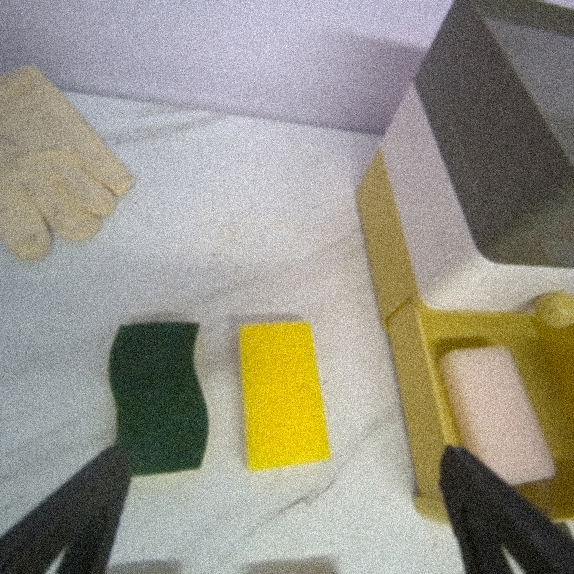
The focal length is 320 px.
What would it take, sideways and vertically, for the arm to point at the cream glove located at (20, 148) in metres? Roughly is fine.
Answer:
0.29 m to the left / 0.05 m up
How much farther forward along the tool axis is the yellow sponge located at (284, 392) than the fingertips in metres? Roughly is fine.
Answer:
roughly 0.15 m
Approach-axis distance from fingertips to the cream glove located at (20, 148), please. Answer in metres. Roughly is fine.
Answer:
roughly 0.31 m
